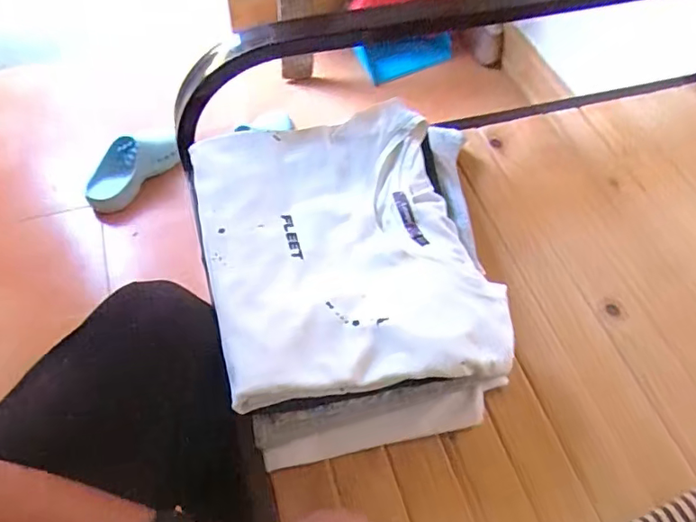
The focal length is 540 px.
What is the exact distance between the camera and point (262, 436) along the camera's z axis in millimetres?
440

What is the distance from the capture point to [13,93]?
48.59 inches

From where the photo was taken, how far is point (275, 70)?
4.132 feet

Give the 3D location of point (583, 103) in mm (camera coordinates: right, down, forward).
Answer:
(325, -216, 746)

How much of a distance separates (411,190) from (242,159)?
16.8 centimetres

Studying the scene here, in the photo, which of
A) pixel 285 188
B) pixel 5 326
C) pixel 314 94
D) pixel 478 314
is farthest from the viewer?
pixel 314 94

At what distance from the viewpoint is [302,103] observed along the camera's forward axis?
141.8cm

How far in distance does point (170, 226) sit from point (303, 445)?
2.363 feet

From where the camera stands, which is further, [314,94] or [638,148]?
[314,94]

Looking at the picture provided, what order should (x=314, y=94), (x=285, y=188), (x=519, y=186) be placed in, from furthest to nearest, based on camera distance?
(x=314, y=94) > (x=519, y=186) > (x=285, y=188)

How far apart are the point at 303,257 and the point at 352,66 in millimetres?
931

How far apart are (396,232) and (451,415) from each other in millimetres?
172

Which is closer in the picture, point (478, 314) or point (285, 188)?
point (478, 314)

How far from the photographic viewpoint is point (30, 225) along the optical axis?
1064mm

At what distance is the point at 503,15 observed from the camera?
2.045 ft

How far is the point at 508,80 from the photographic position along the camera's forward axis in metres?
1.44

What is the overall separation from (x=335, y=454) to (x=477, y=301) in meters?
0.18

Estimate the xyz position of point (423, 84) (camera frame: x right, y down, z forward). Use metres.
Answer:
(0.198, -0.464, 1.421)

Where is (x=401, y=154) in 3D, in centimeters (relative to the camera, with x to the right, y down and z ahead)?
(5.5, -11.1, 56.3)

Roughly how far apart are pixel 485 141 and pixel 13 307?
89.2cm

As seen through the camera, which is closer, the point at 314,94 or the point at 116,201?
the point at 116,201

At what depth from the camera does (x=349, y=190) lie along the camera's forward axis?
543 millimetres

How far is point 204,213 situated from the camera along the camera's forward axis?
50.7 cm
